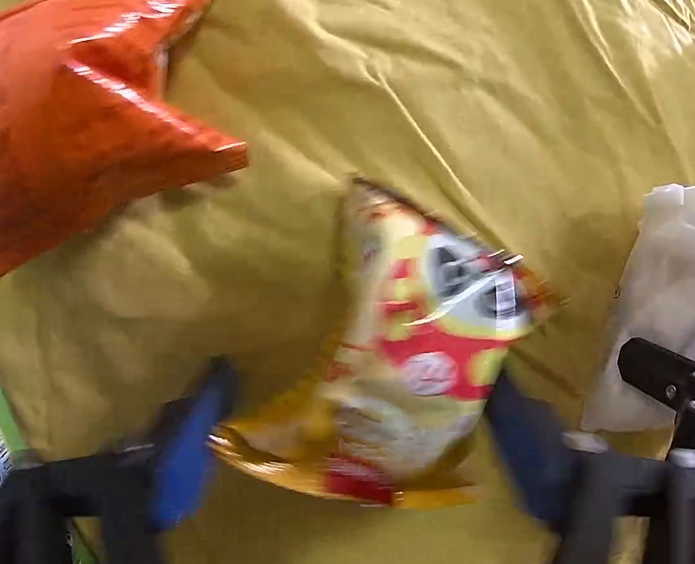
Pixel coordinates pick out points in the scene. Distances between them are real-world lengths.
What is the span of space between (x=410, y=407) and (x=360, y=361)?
16 mm

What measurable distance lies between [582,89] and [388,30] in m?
0.10

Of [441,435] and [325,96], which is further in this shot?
[325,96]

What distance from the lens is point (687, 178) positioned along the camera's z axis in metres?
0.16

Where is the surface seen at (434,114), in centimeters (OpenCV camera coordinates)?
(3.4, -6.4, 14.2)

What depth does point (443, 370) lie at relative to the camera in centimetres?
8.5

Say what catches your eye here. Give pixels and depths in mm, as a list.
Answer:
- yellow cloth (417,8): 133 mm

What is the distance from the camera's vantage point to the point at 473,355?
0.279 ft

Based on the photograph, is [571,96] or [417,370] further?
[571,96]

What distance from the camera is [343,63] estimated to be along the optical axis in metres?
0.13

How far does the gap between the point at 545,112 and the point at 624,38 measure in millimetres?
78

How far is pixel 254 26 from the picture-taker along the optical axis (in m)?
0.12

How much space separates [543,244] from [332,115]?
98 millimetres

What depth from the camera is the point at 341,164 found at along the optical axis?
0.438 ft

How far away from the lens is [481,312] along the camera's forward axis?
8.4cm

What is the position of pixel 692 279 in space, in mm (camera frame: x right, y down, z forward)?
(118, 2, 99)

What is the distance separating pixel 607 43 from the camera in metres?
0.14
